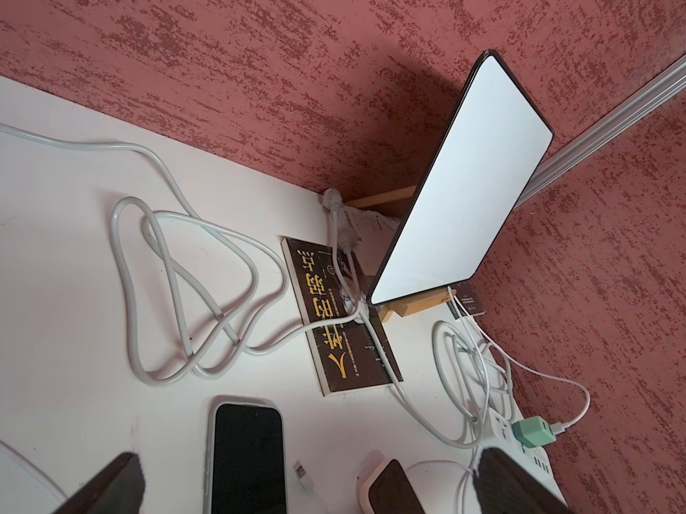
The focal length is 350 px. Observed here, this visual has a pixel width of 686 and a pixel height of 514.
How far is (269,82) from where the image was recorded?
1.447 ft

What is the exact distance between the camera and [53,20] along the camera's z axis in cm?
31.5

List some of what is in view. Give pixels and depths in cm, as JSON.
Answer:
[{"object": "white-cased phone", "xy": [247, 488], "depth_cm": 27.7}, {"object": "loose plug", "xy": [301, 469], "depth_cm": 32.6}]

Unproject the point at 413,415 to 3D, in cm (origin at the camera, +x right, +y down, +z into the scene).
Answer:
(9.6, 20.8, 48.7)

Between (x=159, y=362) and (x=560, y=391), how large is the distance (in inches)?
30.26

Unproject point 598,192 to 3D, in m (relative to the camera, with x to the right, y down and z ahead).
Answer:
(0.505, -0.118, 0.749)

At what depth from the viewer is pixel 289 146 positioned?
0.532 m

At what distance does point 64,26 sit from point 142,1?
0.080 metres

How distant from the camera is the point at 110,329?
0.277m

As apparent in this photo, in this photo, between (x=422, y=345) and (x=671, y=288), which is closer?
(x=422, y=345)

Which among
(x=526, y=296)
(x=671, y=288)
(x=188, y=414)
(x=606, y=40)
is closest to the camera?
(x=188, y=414)

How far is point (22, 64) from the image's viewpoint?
1.087 feet

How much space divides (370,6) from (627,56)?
47.5cm

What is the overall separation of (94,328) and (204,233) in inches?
6.51

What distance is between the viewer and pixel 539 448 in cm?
61.7

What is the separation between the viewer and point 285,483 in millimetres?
302

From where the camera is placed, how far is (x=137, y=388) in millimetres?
268

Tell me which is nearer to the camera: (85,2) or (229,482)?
(229,482)
